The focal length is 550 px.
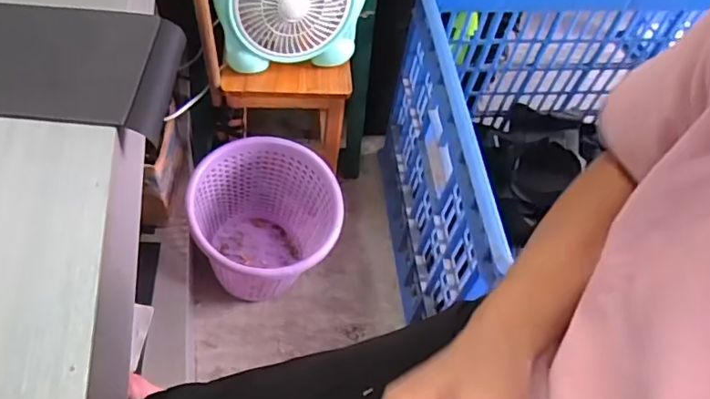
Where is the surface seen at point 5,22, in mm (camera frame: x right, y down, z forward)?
(-355, -181, 517)

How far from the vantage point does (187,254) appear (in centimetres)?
96.5

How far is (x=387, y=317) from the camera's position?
3.868 feet

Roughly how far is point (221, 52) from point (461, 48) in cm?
49.9

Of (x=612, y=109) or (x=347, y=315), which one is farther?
(x=347, y=315)

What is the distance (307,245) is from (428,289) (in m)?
0.26

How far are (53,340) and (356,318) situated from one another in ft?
2.82

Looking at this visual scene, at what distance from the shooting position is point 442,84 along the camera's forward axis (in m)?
0.97

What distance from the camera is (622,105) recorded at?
0.41 metres

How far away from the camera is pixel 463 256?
898 mm

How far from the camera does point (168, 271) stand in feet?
3.05

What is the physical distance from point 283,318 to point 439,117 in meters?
0.51

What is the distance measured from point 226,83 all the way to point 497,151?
22.77 inches

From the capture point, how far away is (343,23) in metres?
0.92

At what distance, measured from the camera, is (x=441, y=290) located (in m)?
0.98

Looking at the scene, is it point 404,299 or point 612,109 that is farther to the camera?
point 404,299

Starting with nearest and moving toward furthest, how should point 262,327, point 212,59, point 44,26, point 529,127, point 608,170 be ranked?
1. point 608,170
2. point 44,26
3. point 212,59
4. point 262,327
5. point 529,127

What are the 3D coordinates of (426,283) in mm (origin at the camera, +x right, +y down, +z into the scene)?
(122, 155, 1045)

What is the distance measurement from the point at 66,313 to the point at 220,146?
689 mm

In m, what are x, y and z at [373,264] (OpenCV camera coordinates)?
(0.032, 0.146, 1.256)

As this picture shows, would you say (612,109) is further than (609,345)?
Yes

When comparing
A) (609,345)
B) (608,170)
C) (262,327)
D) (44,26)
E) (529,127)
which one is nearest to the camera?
(609,345)

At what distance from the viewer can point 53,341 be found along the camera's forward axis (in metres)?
0.34
